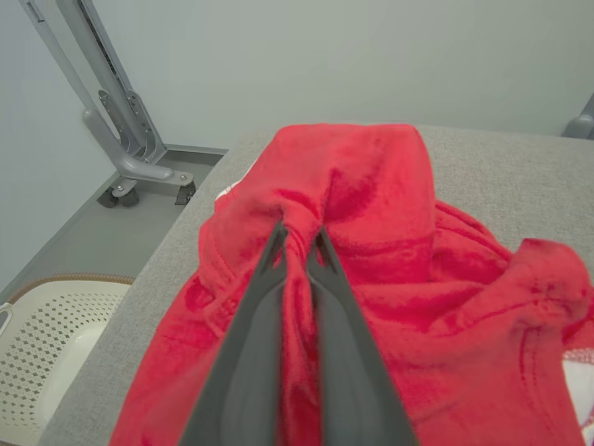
Operator: Work out how far the white perforated basket seen at (36,346) is from the camera's viewpoint. Use mm. No need to be exact. Tell me briefly.
Robot: 504 mm, roughly.
Operator: I want to know how far the spot at (518,170) is from the camera. Use mm. No need to be exact. Tell me briefly.
Robot: About 267 mm from the camera.
Operator: How much more remote from the camera is the spot at (138,181) than the spot at (421,59) (mm)? No need to be exact. Tell me briefly.
Robot: Just about 288 mm.
Operator: Guess how far the spot at (301,25) is from the lens. Use mm. No need to be exact. Answer in a sentence.
Robot: The depth is 529 mm.
Operator: please estimate depth for the spot at (72,235)
Use mm. No need to be exact. Tell me briefly.
Robot: About 753 mm from the camera.
Operator: What is the true 3D distance from the white perforated basket seen at (36,346) to the spot at (421,59) (mm)? No need to be exact. Tell me briefly.
Robot: approx 845 mm
